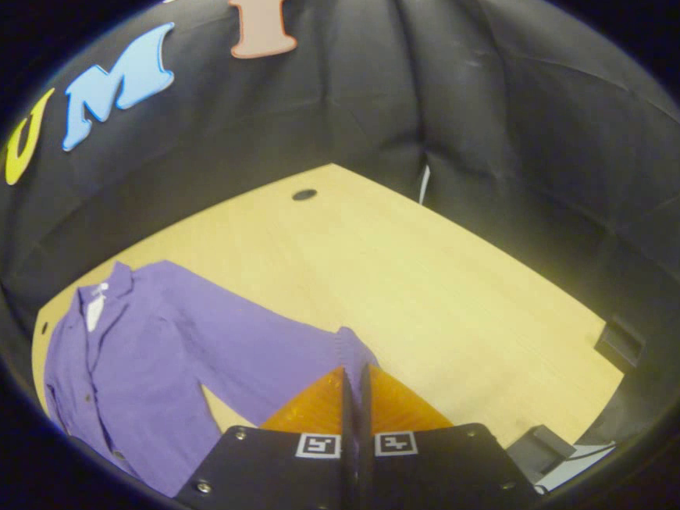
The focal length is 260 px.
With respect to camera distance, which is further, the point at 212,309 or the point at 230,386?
the point at 212,309

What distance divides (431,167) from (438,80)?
29.0 cm

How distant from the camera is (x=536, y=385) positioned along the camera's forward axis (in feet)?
0.480

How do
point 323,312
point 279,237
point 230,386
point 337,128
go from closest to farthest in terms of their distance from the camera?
point 230,386
point 323,312
point 279,237
point 337,128

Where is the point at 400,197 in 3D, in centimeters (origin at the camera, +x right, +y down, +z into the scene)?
(11.2, -12.3, 44.6)

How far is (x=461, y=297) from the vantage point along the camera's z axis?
25.0cm

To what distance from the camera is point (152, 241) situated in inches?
18.23

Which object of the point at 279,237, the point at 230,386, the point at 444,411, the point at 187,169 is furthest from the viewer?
the point at 187,169

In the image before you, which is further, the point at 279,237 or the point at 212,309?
the point at 279,237

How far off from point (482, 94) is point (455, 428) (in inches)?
25.64

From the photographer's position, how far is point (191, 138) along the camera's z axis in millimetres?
430

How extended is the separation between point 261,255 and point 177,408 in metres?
0.269

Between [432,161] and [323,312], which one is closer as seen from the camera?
[323,312]

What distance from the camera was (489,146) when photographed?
1.509 ft

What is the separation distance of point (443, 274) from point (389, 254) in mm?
78

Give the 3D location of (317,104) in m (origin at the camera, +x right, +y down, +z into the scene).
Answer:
(-0.061, -0.413, 0.503)

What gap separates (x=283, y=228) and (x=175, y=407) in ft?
1.122

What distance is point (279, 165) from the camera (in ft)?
1.874

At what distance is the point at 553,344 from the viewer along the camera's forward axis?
17.2cm

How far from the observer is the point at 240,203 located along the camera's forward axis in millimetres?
523

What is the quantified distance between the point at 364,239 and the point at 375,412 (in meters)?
0.290

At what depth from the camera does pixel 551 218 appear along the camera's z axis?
0.410 metres

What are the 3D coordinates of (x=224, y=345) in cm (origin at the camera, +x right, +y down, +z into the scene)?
(-12.7, 11.0, 23.6)
